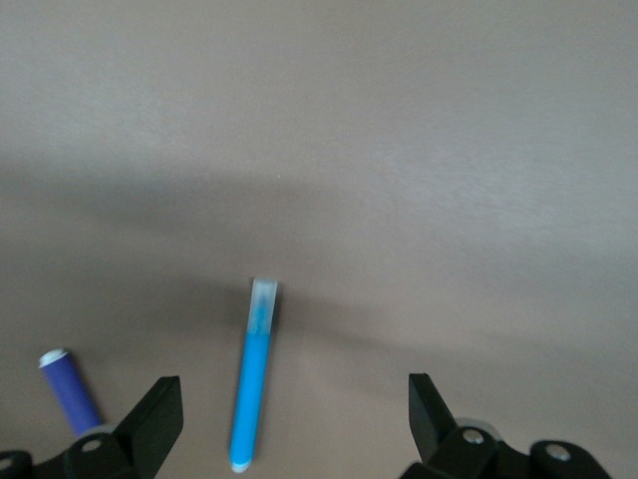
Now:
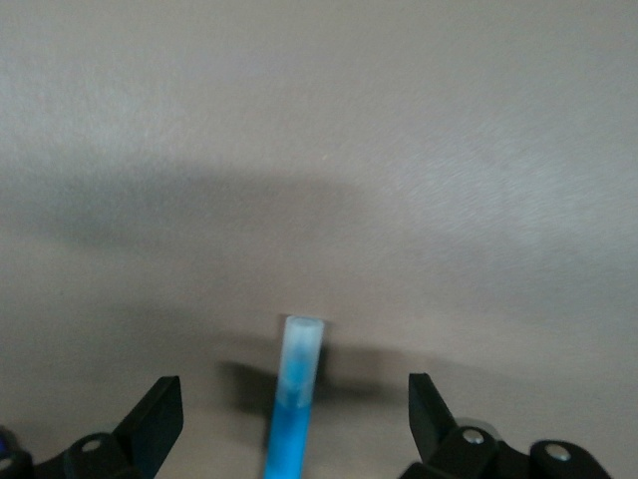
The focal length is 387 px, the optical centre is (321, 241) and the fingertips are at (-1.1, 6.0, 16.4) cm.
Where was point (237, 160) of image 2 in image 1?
[218, 168]
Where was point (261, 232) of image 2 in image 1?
[235, 218]
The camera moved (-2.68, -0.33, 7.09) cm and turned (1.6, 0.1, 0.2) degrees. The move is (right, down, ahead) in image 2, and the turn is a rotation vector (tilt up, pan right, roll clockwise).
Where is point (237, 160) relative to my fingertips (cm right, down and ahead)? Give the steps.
In image 1: (218, 168)
Lens distortion: small
With the camera's turn undone = (218, 168) rotated by (-1.6, -0.1, -0.2) degrees = (218, 179)
Disparity in x = 218 - 237 = -19 px
Pixels from centre = 218 - 321 = -103 px
Depth = (focal length × move right - pixels from centre × move ahead) / disparity = (387 × (-2.68) - (-103) × 7.09) / (-19) = (-1037.16 - (-730.27)) / (-19) = -306.89 / (-19) = 16.2 cm
Right of the camera = (x - centre x) × depth / focal length = (237 - 321) × 16.2 / 387 = -3.5 cm
Down from the camera = (y - centre y) × depth / focal length = (160 - 241) × 16.2 / 387 = -3.4 cm
From the fingertips = (right, down, depth) - fingertips = (-3.5, -3.4, 16.2) - (-1.1, 6.0, 16.4) = (-2.4, -9.4, -0.2) cm
Is that point where the fingertips would close? no
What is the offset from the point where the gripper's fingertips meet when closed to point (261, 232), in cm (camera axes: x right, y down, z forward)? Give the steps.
In image 1: (235, 218)
Lens distortion: small
With the camera's turn undone = (235, 218) rotated by (-1.6, -0.1, -0.2) degrees = (234, 229)
Disparity in x = 234 - 261 = -27 px
Pixels from centre = 234 - 321 = -87 px
Depth = (focal length × move right - pixels from centre × move ahead) / disparity = (387 × (-2.68) - (-87) × 7.09) / (-27) = (-1037.16 - (-616.83)) / (-27) = -420.33 / (-27) = 15.6 cm
Right of the camera = (x - centre x) × depth / focal length = (261 - 321) × 15.6 / 387 = -2.4 cm
Down from the camera = (y - centre y) × depth / focal length = (232 - 241) × 15.6 / 387 = -0.4 cm
From the fingertips = (right, down, depth) - fingertips = (-2.4, -0.4, 15.6) - (-1.1, 6.0, 16.4) = (-1.3, -6.4, -0.8) cm
Is that point where the fingertips would close? no
